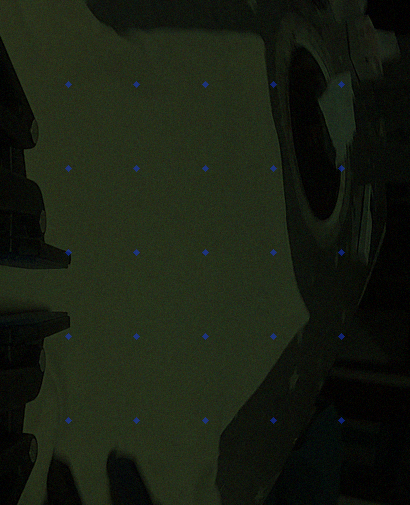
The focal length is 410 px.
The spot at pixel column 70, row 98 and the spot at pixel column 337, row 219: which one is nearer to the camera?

the spot at pixel column 70, row 98

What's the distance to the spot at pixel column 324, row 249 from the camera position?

~0.528 m

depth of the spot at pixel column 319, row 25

~0.564 m

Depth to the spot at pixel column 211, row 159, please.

~0.272 m

